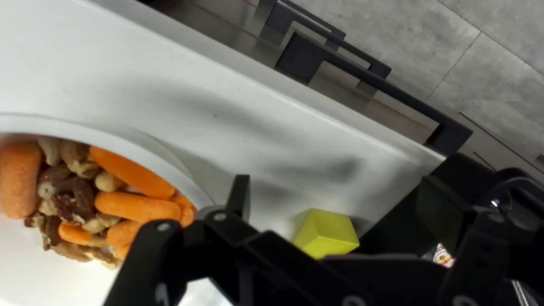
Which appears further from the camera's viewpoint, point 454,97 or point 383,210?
point 454,97

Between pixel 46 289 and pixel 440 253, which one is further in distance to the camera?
pixel 440 253

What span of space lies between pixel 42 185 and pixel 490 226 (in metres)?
0.209

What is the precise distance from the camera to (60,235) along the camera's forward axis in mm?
174

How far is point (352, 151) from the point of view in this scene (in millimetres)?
188

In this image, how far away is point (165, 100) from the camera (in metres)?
0.162

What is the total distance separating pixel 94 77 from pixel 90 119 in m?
0.024

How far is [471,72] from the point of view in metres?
1.031

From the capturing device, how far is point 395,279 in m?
0.088

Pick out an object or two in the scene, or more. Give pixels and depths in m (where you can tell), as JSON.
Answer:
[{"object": "round white paper-like bowl", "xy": [92, 135]}, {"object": "smooth white stone-look countertop", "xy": [250, 120], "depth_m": 0.172}]

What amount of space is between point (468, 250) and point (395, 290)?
1.04 inches

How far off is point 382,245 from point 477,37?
1.051 meters

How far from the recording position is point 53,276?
7.36 inches

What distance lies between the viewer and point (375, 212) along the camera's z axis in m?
0.216

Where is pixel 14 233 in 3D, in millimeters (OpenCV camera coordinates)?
(-149, 46, 179)

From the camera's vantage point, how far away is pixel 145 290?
0.081m

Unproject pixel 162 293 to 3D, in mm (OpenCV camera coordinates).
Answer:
(-29, 37, 82)

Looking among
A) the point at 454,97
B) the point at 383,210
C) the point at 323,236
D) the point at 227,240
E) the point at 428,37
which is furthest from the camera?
the point at 454,97
